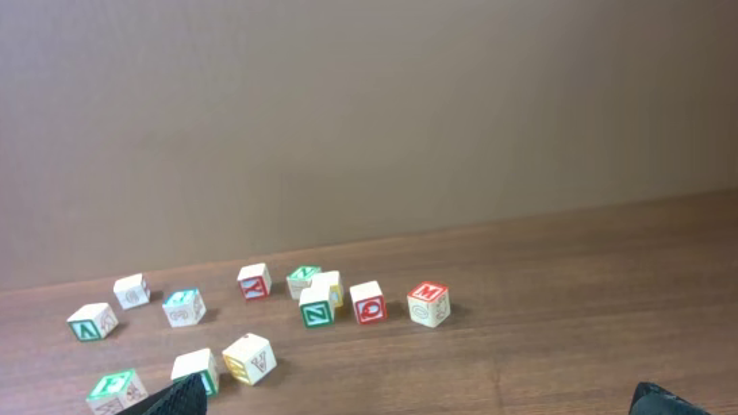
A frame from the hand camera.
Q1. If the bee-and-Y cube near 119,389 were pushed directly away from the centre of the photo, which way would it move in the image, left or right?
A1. left

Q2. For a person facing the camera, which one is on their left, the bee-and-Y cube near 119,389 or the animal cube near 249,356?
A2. the animal cube

